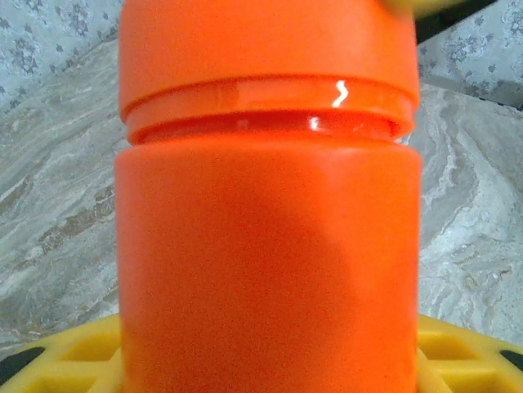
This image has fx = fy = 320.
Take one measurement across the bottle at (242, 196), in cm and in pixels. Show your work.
Actual size ≈ 5.4 cm
Opposite edges: (116, 196), (419, 196)
Size in the image = 419 - 116 = 303 px
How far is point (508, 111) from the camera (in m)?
0.502
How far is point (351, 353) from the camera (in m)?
0.050
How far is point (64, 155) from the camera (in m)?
0.405
